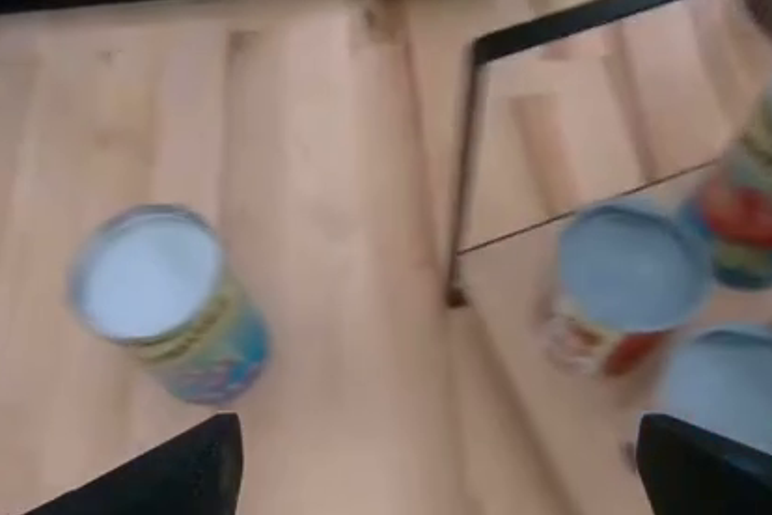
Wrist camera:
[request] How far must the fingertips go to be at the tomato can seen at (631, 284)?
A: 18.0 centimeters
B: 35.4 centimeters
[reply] A: 18.0 centimeters
